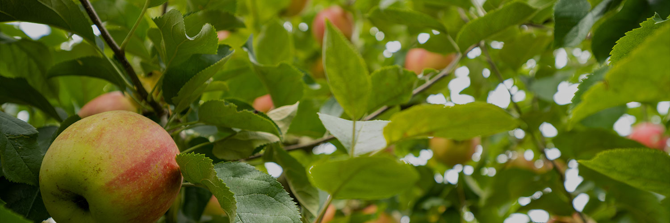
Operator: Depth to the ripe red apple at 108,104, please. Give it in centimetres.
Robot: The ripe red apple at 108,104 is at a depth of 54.0 cm.
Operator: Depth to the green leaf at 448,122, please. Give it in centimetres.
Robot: The green leaf at 448,122 is at a depth of 34.7 cm.
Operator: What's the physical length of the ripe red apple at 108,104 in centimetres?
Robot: Based on the photo, the length of the ripe red apple at 108,104 is estimated at 6.1 cm.
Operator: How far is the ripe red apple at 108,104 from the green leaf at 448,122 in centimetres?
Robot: In the real scene, the ripe red apple at 108,104 and the green leaf at 448,122 are separated by 37.6 cm, point to point.
